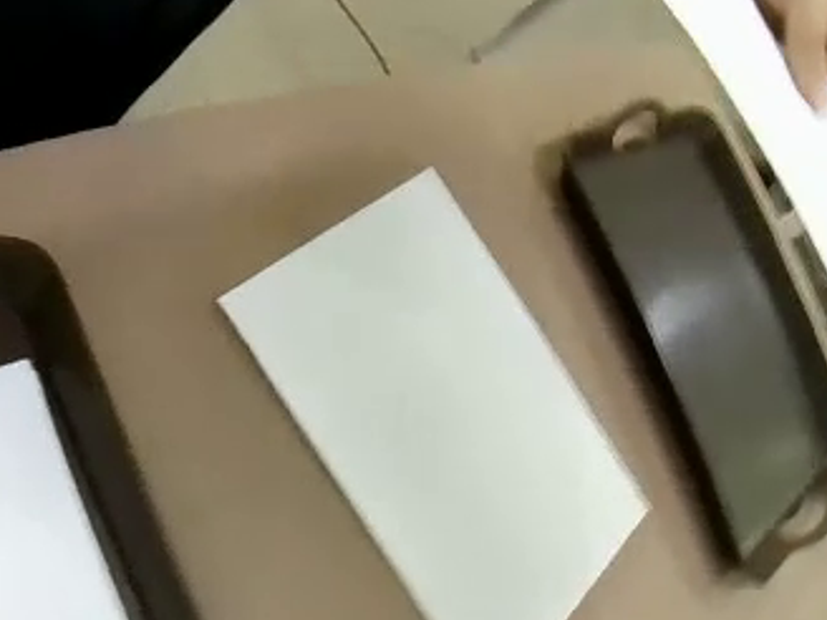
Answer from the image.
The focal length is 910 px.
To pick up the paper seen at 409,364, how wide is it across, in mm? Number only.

299

